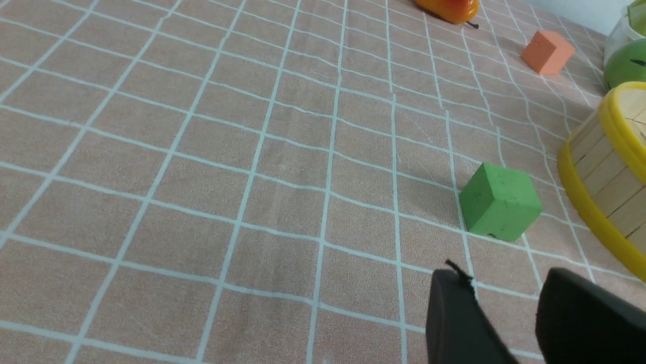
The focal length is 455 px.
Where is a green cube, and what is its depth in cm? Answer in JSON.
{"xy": [499, 201], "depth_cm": 27.5}
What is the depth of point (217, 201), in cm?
25.1
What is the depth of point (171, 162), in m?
0.261
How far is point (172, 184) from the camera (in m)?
0.250
